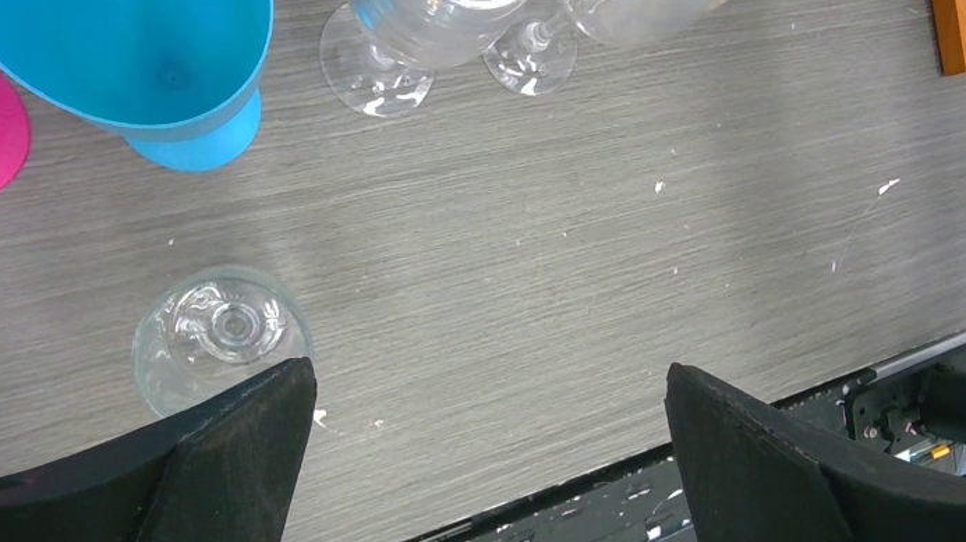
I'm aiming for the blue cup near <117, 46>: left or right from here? left
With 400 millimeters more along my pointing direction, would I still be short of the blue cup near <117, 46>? no
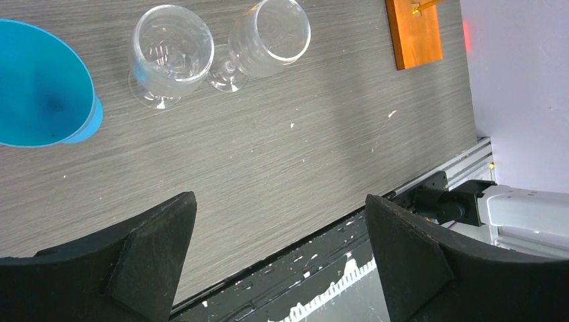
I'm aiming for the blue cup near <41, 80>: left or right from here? left
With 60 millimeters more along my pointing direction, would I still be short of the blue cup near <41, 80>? yes
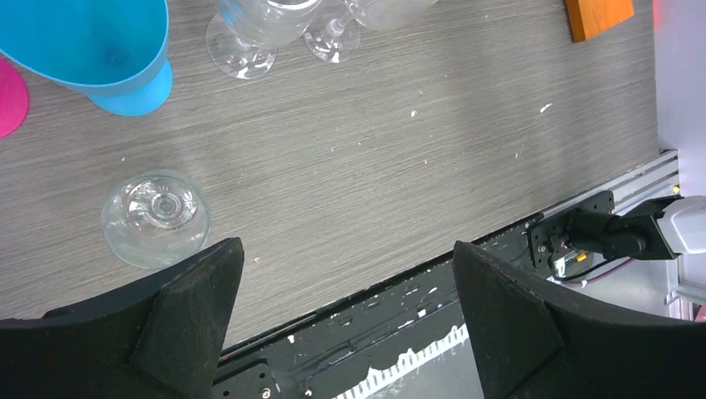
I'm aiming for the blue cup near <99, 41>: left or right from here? left
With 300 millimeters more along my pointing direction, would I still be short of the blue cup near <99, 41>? no
